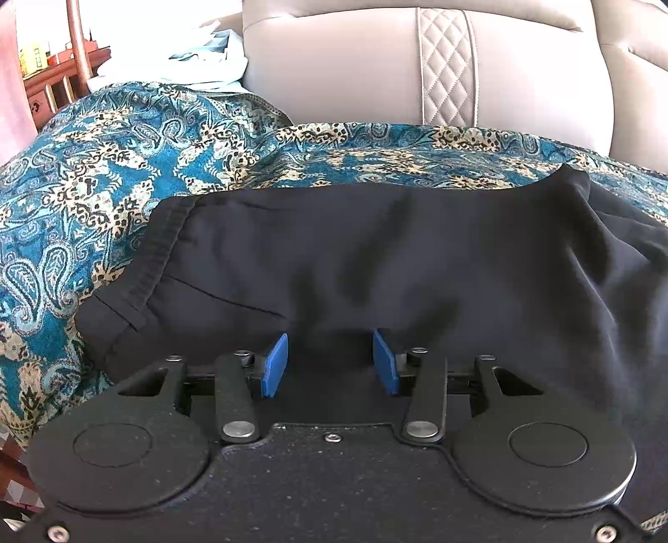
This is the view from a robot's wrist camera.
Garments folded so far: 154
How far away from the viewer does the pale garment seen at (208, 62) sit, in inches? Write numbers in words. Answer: eighteen inches
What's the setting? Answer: A paisley-covered surface by a pale padded seat or headboard
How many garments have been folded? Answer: 154 garments have been folded so far.
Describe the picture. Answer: A black gripper with blue fingertips faces a black garment laid on a teal and cream paisley cloth, with padded pale upholstery behind it.
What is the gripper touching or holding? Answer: The gripper's open fingers are at the black garment, but it doesn't clearly have a hold on it.
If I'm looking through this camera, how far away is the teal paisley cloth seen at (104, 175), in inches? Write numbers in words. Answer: ten inches
